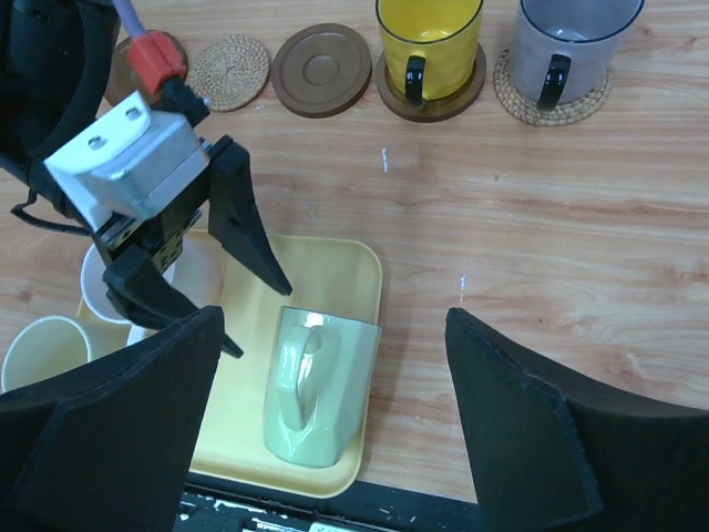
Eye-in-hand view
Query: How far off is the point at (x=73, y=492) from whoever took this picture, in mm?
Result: Close to 70mm.
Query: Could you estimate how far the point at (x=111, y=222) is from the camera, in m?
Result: Approximately 0.21m.
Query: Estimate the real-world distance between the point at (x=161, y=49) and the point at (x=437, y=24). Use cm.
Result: It comes to 33cm.
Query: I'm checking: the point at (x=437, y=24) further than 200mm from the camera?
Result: Yes
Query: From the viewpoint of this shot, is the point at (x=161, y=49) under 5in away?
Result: No
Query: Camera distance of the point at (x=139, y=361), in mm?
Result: The point at (x=139, y=361) sits about 94mm away.
